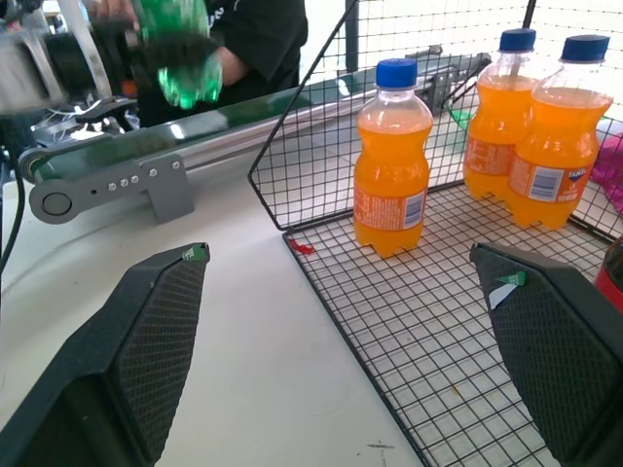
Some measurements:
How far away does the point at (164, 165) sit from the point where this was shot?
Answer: 16 in
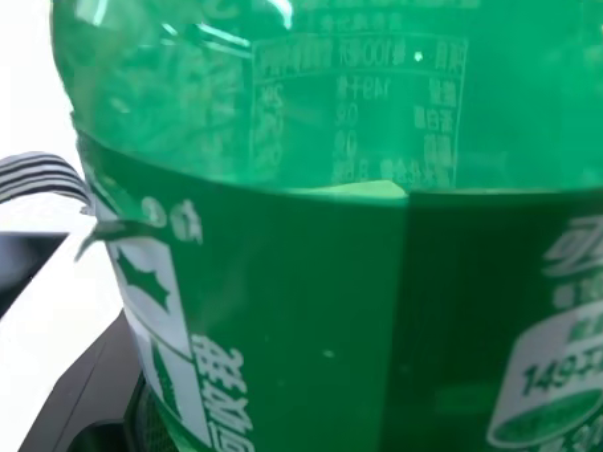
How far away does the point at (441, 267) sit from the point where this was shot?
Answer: 2 in
